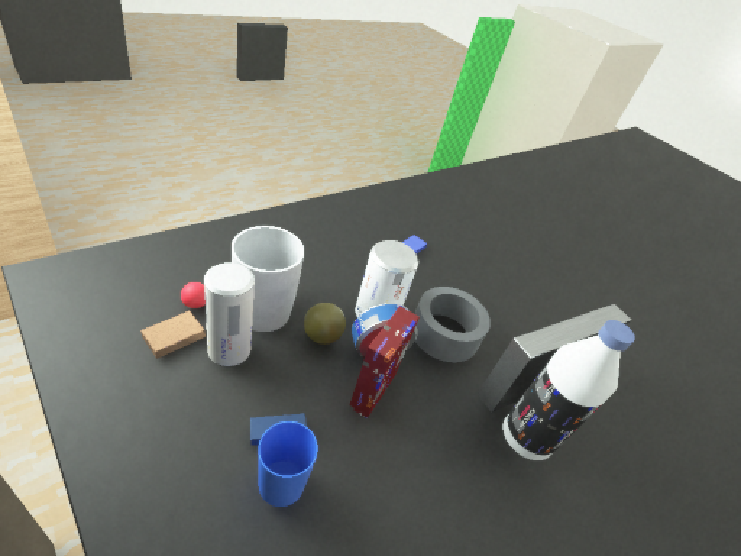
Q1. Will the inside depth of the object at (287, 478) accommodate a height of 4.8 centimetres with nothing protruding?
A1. Yep

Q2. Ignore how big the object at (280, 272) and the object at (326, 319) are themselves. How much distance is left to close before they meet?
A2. 2.3 centimetres

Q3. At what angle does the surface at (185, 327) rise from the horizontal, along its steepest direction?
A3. 1 deg

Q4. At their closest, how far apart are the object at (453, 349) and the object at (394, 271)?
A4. 2.1 centimetres

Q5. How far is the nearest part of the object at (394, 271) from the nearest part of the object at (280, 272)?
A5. 8.9 centimetres

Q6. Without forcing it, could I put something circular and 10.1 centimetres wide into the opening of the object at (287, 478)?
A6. Nope

